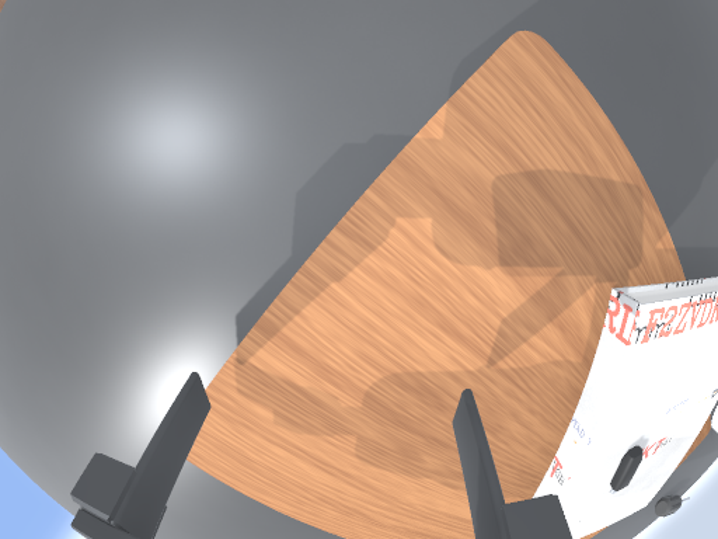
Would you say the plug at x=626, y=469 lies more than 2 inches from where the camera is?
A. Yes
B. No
A.
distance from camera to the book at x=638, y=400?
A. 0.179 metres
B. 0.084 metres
B.
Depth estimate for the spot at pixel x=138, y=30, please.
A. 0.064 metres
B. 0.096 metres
A.
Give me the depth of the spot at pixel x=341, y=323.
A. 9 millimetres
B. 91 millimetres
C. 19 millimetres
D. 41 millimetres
B.
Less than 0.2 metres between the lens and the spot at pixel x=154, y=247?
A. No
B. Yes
B.
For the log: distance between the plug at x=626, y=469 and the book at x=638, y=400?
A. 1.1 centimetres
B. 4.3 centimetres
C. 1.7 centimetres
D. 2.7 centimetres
B.
